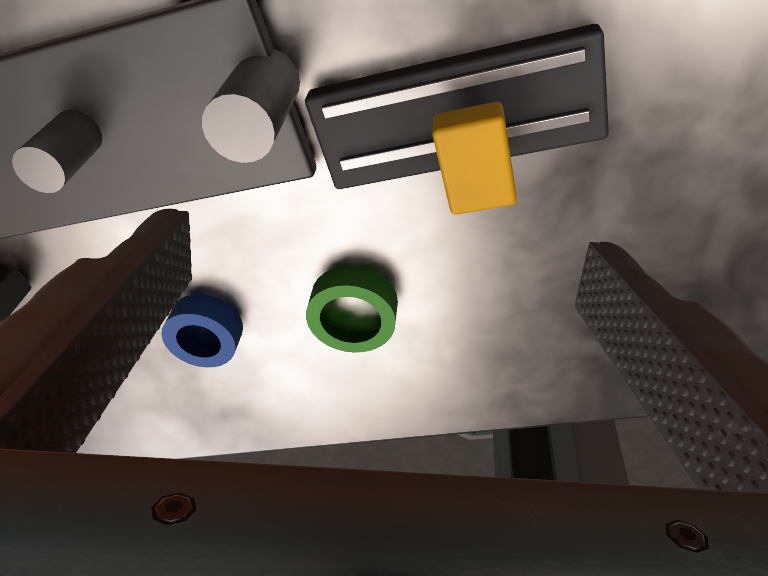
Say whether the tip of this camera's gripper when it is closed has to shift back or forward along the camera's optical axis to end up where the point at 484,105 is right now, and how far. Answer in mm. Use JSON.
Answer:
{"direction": "forward", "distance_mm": 103}

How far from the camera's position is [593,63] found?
1.053ft

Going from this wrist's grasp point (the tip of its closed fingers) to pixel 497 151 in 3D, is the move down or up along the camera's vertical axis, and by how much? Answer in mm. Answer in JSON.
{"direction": "up", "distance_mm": 57}

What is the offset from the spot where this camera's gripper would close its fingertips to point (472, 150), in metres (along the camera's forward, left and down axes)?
(0.099, -0.042, -0.058)

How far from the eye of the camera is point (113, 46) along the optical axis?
341 mm

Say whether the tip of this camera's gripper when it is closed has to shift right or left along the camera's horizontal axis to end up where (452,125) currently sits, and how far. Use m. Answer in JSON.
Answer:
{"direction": "right", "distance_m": 0.031}

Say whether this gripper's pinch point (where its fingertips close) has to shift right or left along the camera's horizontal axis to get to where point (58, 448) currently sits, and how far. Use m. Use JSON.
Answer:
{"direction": "left", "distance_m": 0.063}

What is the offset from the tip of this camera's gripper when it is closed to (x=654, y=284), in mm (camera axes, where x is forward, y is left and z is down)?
(-34, -73, 8)

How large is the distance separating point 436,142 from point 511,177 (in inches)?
1.67

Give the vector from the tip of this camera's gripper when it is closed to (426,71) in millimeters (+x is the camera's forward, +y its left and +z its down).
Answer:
(124, -21, -105)

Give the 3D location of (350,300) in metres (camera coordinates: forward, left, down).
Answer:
(0.462, 0.025, 0.009)

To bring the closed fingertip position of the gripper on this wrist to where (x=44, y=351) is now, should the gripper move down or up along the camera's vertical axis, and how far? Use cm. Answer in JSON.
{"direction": "down", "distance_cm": 2.1}

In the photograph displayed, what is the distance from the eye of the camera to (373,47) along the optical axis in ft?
1.127

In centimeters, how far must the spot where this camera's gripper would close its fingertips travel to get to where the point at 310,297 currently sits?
24.1

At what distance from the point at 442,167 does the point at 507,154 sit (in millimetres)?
32

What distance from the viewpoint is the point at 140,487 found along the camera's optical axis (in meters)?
0.072

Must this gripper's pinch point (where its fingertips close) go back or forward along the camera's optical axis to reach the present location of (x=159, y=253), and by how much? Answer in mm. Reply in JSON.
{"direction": "back", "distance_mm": 38}

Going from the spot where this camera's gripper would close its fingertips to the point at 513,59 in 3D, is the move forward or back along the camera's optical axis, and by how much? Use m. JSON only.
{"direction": "forward", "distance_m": 0.115}

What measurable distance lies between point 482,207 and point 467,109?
0.164ft

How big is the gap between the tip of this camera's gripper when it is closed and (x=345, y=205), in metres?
0.208
